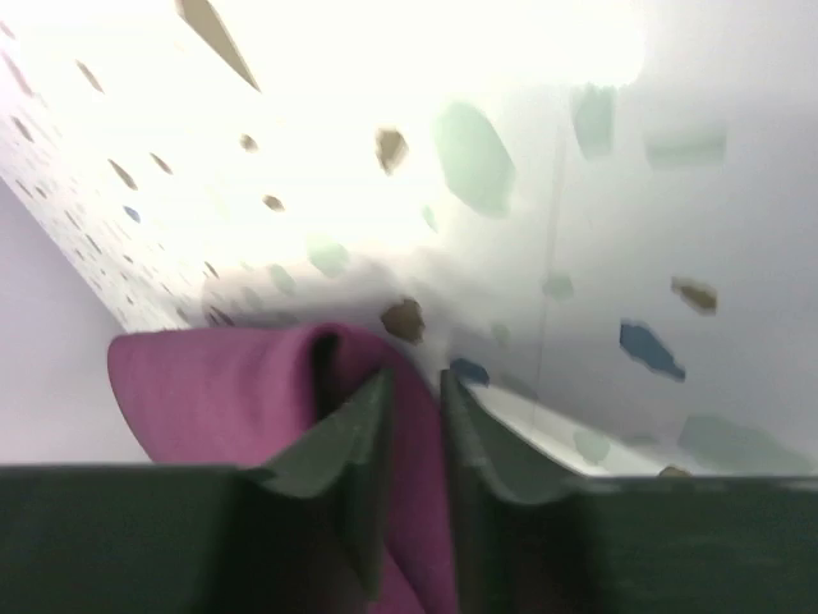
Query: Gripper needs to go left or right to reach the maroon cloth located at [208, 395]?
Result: Left
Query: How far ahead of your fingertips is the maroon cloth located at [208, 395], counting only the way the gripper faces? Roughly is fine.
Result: 2 cm
